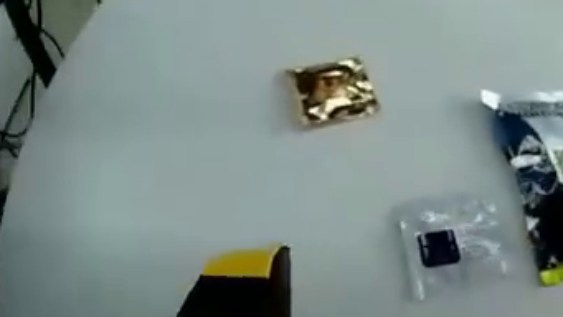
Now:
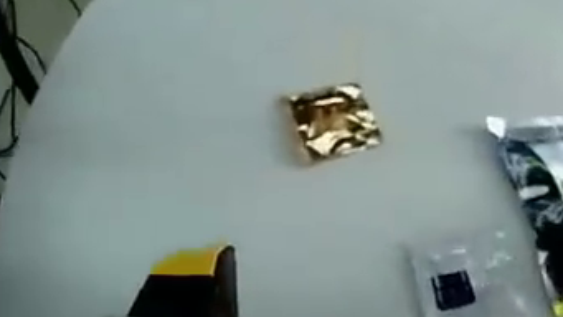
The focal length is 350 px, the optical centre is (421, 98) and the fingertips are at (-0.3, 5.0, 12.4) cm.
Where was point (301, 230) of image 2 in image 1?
[297, 189]
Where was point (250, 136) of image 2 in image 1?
[253, 107]
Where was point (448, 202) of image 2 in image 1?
[440, 167]
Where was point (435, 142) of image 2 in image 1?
[430, 113]
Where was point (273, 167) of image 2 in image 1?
[273, 134]
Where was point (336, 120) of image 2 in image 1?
[336, 90]
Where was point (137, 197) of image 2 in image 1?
[147, 165]
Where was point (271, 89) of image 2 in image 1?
[276, 63]
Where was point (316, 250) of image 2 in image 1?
[309, 208]
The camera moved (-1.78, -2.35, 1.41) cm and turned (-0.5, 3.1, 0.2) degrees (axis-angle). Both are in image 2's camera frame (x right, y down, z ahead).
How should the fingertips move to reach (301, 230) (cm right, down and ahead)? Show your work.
Same point in image 1: (297, 189)
Lens distortion: too large to triangulate
Estimated depth ≈ 18.9 cm
Right of the camera ≈ -7.2 cm
Down from the camera ≈ 7.8 cm
From the fingertips = (right, down, depth) − fingertips = (-7.2, 7.8, 18.9) − (-0.3, 5.0, 12.4) = (-6.9, 2.8, 6.5) cm
If I closed now, would that point be between the fingertips? no
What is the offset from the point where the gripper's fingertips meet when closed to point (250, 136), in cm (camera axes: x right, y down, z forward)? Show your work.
Same point in image 1: (253, 107)
Lens distortion: too large to triangulate
Estimated depth ≈ 22.4 cm
Right of the camera ≈ -12.1 cm
Down from the camera ≈ 2.6 cm
From the fingertips = (right, down, depth) − fingertips = (-12.1, 2.6, 22.4) − (-0.3, 5.0, 12.4) = (-11.8, -2.4, 10.0) cm
If I closed now, would that point be between the fingertips? no
